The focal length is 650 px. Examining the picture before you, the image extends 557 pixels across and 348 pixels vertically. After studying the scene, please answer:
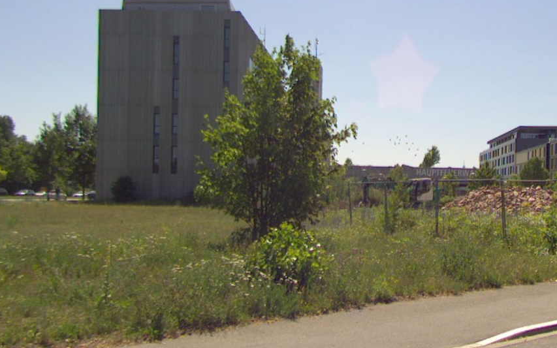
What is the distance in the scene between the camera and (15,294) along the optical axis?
8.81 metres

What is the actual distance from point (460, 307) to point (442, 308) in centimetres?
29

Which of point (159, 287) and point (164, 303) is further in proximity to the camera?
point (159, 287)

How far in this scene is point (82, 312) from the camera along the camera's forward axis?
24.8 feet

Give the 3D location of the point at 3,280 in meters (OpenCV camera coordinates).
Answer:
(-3.87, 1.46, 9.67)

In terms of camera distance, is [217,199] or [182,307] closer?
[182,307]

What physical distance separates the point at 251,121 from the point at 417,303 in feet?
26.0

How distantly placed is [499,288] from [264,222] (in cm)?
769

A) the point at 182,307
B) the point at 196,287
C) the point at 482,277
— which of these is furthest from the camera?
the point at 482,277

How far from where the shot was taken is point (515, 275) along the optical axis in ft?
36.2

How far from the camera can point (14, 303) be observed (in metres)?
7.83

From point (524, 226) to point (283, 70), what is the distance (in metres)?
7.25

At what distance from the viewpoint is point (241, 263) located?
348 inches

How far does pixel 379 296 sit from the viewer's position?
9122 mm

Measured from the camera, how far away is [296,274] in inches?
352

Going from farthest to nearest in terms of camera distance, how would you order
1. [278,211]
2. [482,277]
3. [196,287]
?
[278,211] → [482,277] → [196,287]

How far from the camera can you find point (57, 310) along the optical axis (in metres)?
7.64

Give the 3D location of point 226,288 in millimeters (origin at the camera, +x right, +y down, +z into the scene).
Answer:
(-642, 1386, 8245)

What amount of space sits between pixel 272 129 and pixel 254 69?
5.67 feet

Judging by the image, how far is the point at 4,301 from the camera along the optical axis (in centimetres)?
777

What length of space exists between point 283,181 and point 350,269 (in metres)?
5.95

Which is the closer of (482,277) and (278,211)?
(482,277)

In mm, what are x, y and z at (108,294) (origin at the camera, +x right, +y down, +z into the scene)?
(-1986, 1369, 7871)
